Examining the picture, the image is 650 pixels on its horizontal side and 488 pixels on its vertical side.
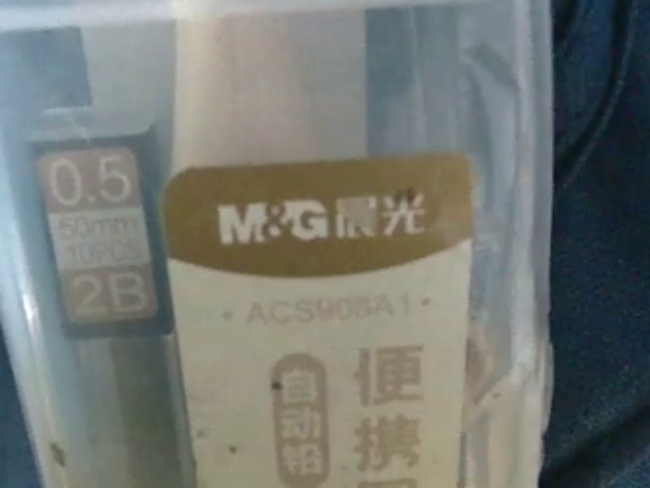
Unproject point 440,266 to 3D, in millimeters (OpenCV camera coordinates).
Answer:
(8, 2, 57)

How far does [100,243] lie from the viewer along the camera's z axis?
60 millimetres

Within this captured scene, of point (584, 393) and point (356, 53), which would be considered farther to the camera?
point (584, 393)

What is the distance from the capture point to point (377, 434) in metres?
0.06

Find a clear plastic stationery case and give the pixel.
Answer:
(262, 321)

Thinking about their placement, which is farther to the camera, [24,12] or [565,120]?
[565,120]

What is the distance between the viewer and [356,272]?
0.06 metres

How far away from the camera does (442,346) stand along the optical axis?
0.193 feet

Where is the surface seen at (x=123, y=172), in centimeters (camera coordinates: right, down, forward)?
(-1.5, -0.5, 5.8)

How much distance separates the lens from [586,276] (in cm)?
13.0

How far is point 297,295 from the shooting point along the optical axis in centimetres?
5.8

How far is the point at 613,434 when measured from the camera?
13.3cm

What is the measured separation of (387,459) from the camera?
62 millimetres

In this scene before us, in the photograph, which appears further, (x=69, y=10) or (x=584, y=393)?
(x=584, y=393)

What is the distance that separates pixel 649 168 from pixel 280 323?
0.296 feet

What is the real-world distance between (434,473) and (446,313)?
1.5 centimetres
